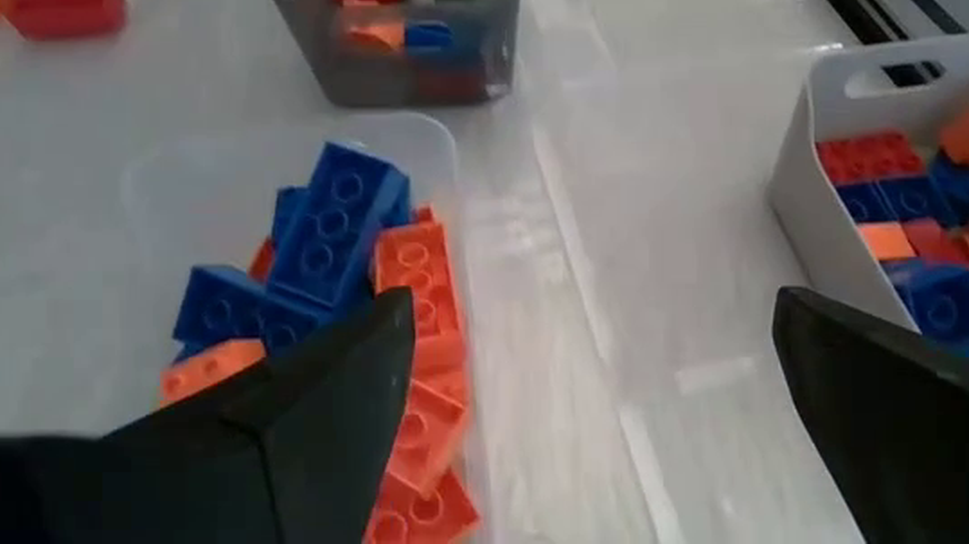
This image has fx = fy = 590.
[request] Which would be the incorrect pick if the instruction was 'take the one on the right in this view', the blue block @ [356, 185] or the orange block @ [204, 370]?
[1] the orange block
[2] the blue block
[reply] 1
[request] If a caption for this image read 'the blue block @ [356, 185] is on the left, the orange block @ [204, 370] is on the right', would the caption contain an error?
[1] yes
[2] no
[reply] 1
